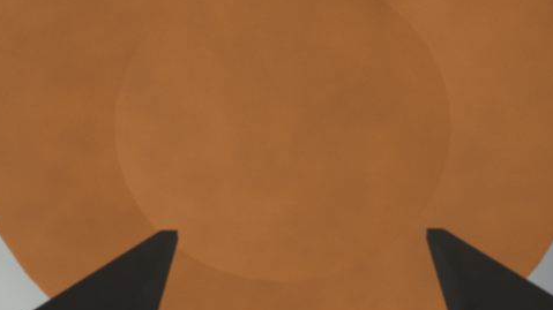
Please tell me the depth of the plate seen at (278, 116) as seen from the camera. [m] approximately 0.259 metres
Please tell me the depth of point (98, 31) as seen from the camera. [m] approximately 0.238 metres
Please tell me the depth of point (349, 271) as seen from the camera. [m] approximately 0.293 metres
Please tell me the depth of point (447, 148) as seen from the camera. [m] approximately 0.265 metres
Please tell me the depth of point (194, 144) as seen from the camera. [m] approximately 0.264 metres
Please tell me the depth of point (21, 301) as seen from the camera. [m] approximately 0.306 metres
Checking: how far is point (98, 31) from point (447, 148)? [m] approximately 0.164 metres
